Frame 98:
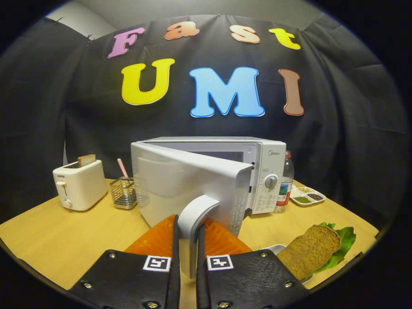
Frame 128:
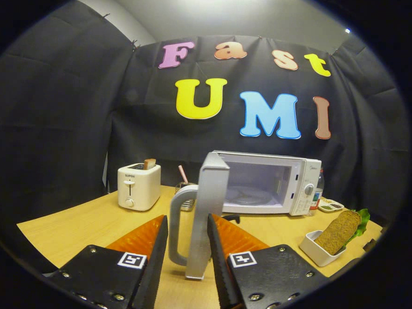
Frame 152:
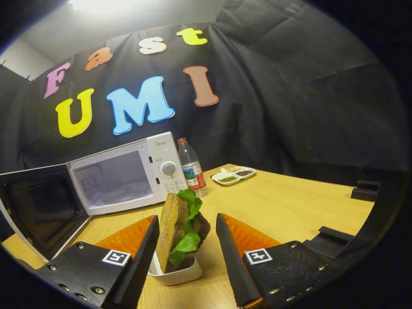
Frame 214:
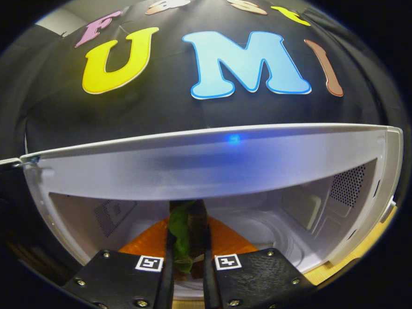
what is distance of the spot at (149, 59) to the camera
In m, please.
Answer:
Around 0.343 m.
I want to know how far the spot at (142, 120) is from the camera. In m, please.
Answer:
Around 0.366 m.
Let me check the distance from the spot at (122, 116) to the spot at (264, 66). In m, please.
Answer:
Around 0.428 m.
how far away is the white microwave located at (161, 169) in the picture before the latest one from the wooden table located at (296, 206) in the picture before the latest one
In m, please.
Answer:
Around 0.364 m.
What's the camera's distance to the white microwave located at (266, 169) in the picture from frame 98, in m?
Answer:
Around 0.369 m.
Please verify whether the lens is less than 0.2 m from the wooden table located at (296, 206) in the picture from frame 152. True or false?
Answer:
False.
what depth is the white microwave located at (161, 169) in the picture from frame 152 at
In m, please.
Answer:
Around 0.419 m.
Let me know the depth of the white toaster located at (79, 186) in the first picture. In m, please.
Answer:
Around 0.354 m.
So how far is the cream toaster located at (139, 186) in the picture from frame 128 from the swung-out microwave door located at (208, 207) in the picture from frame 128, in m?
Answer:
Around 0.404 m.
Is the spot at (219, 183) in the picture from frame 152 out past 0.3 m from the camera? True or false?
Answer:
True.
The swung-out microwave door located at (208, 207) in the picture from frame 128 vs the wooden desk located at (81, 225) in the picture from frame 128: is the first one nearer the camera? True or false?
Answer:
True.
